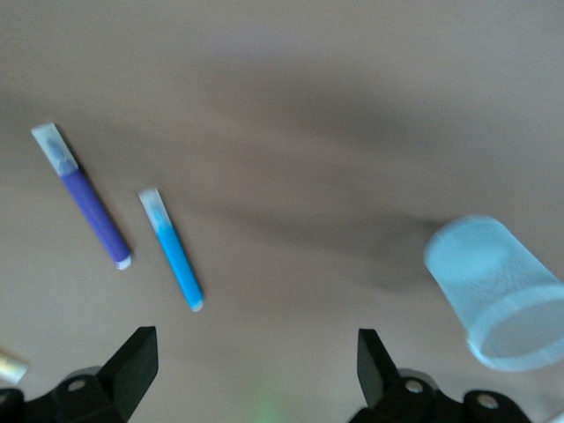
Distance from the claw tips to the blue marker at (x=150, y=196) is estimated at 171 mm.
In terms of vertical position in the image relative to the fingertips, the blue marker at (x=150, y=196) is further up.
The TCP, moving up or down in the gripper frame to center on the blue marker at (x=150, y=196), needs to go 60 mm up.
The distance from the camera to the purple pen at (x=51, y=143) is 248 mm.
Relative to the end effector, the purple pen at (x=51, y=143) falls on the left.
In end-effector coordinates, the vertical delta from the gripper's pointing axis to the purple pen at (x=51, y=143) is 100 mm up.
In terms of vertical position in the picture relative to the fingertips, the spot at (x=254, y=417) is further down.
